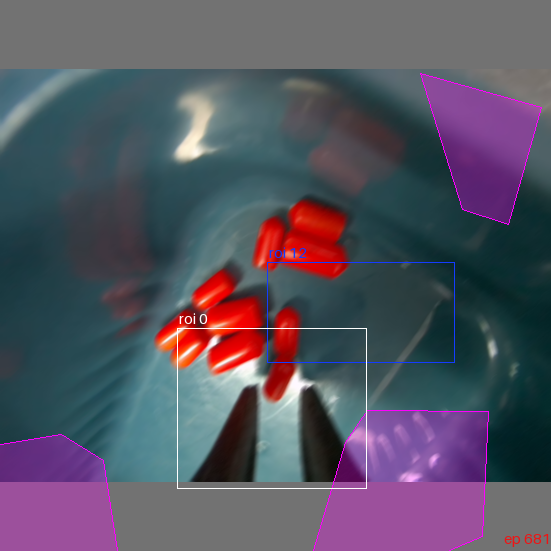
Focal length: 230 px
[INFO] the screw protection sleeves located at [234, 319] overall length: 0.9 inches
